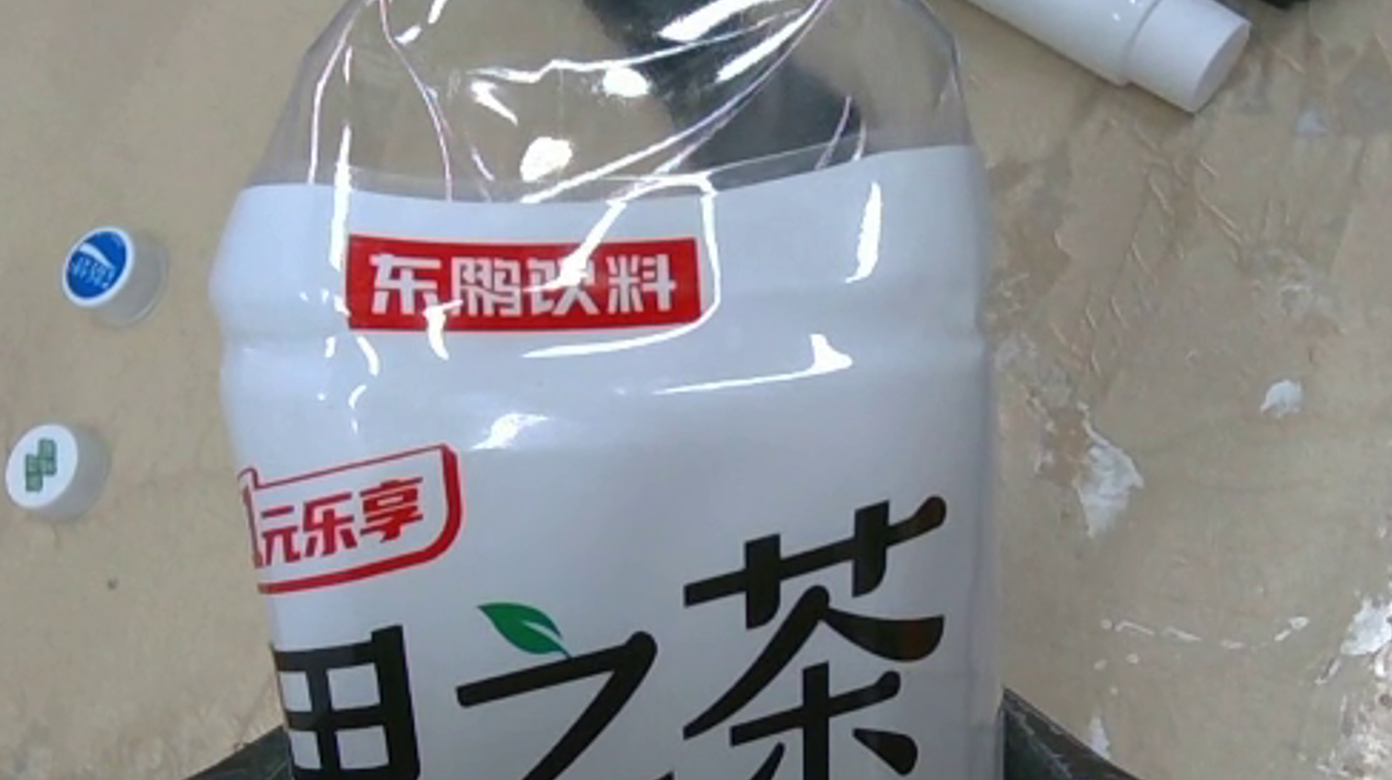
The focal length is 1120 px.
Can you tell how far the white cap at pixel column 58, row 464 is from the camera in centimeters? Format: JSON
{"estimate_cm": 35.6}
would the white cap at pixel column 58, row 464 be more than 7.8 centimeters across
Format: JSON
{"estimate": false}
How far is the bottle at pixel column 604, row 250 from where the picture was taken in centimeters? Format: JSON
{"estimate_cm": 8.4}
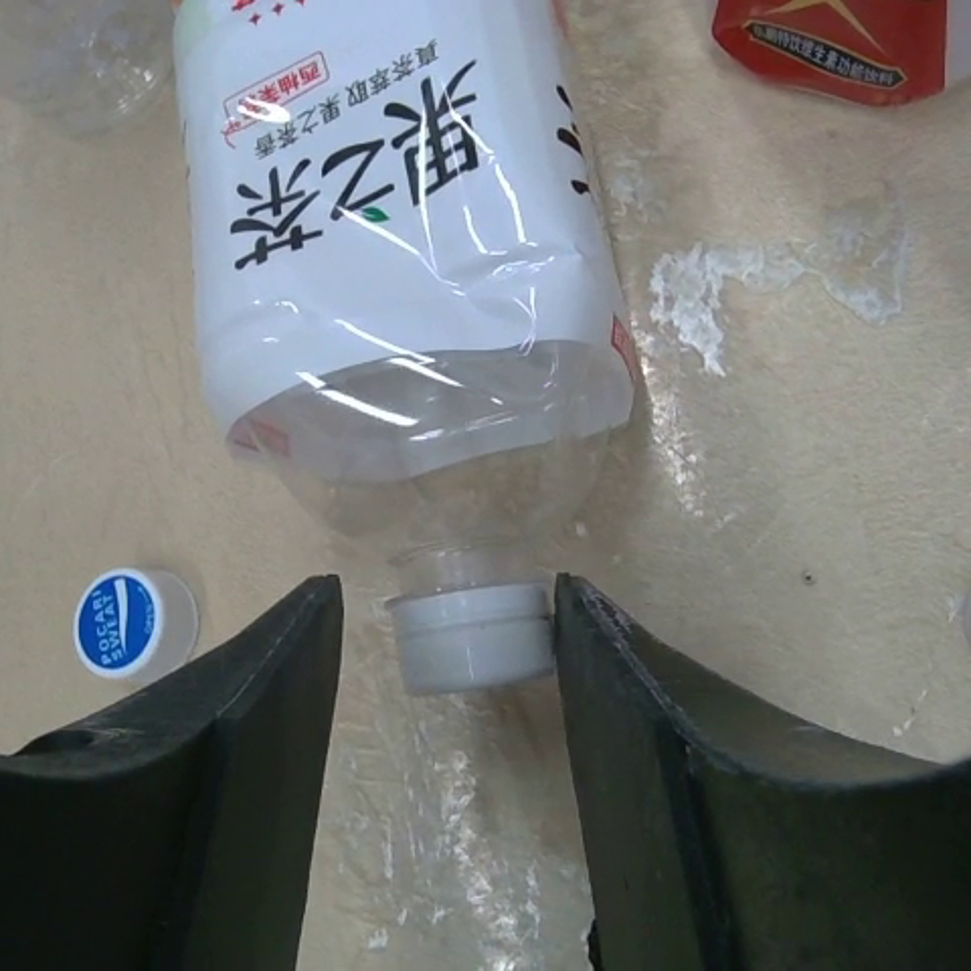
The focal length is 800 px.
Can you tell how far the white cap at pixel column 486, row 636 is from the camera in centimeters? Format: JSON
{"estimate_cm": 13.5}
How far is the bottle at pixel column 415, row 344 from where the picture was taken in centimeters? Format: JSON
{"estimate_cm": 13.0}
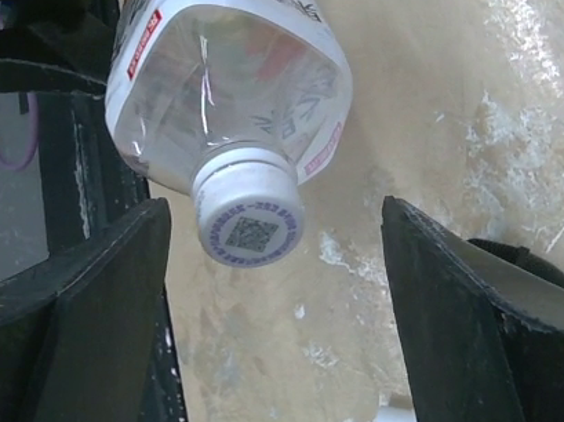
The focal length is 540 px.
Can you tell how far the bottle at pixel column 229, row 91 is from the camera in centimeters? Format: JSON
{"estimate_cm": 16.6}
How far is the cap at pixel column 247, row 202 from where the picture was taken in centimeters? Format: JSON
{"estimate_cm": 14.1}
